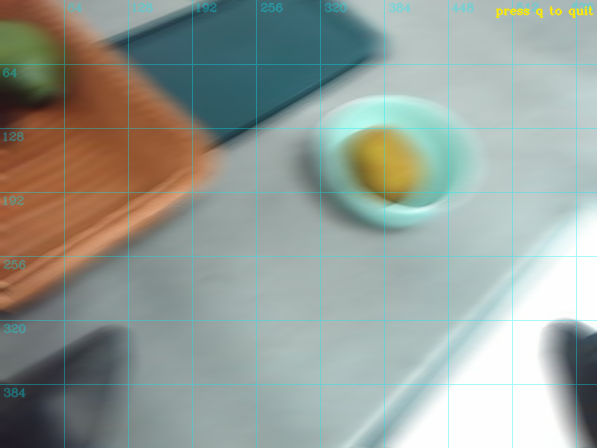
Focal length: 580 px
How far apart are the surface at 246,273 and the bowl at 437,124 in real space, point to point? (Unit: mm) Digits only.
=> 205
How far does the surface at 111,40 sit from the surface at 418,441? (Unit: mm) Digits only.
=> 447
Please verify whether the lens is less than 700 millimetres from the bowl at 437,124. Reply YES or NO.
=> YES.
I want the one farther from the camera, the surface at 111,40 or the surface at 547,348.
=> surface at 111,40
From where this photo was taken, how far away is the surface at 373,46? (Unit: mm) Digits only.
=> 595
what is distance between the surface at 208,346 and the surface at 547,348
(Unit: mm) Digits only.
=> 251
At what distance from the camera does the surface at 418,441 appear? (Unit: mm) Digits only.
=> 386
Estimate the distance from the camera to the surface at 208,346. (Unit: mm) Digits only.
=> 407
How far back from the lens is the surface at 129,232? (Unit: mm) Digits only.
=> 386
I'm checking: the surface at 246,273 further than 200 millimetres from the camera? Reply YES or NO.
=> YES.
